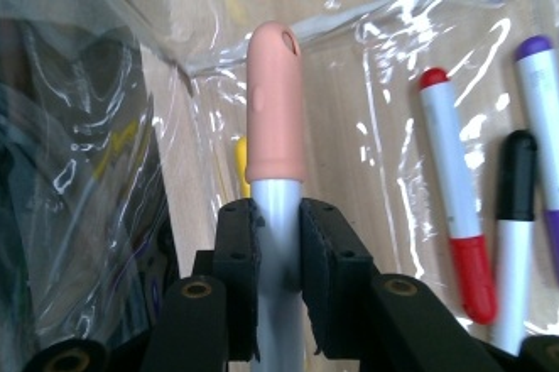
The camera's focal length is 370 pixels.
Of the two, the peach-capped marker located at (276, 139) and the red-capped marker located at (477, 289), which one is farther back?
the red-capped marker
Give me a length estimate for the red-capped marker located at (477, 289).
0.137 metres
